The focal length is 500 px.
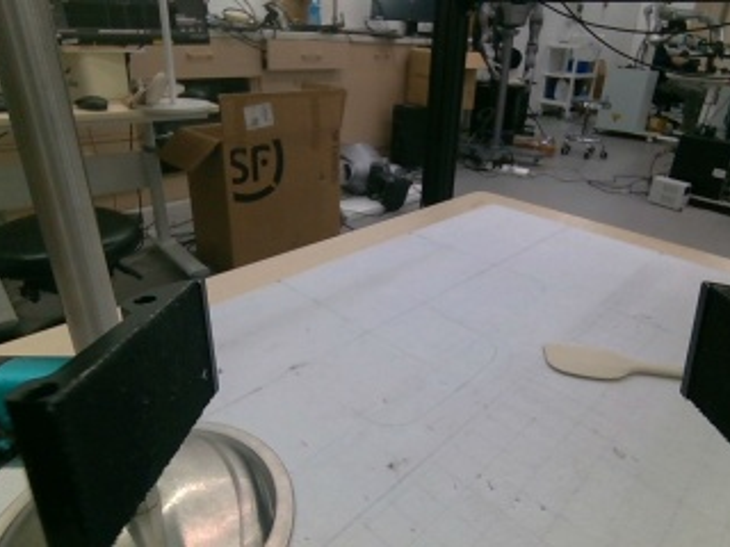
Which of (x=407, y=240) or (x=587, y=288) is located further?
(x=407, y=240)

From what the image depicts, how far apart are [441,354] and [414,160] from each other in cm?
309.0

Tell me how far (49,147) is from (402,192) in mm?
2451

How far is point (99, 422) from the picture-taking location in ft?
0.213

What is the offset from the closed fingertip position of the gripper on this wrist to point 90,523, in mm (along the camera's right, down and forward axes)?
(-52, 24, -49)

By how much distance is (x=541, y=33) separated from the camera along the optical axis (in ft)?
13.654

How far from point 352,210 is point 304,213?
54.5cm

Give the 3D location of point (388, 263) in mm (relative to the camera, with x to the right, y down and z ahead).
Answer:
(28, -12, 562)

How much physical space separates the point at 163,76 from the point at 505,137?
292.7cm

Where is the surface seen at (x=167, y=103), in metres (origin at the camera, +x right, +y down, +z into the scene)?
(-0.586, -0.507, 1.505)

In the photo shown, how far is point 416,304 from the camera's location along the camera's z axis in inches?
18.85

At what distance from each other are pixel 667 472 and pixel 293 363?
0.266 metres

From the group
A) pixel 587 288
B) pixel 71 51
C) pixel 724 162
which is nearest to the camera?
pixel 587 288

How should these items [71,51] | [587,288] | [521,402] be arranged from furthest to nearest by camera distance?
1. [71,51]
2. [587,288]
3. [521,402]

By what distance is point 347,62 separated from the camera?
9.961 feet

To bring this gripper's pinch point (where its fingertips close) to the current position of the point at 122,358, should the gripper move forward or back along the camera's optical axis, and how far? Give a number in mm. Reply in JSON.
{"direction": "back", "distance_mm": 41}

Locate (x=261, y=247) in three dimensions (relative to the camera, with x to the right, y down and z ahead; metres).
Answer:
(-0.378, -0.096, 1.843)

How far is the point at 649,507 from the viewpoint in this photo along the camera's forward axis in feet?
0.884

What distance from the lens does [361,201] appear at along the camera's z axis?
2.617 metres

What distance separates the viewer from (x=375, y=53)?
10.425 ft

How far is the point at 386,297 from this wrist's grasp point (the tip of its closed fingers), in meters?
0.379

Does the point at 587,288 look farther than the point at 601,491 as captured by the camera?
Yes

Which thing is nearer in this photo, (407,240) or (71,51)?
(407,240)

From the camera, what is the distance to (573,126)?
4309 millimetres

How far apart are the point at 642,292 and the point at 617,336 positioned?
112 millimetres

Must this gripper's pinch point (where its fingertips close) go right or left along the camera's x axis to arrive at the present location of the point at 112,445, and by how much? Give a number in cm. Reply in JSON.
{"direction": "left", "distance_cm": 5.1}

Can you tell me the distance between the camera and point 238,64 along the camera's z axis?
8.299 feet
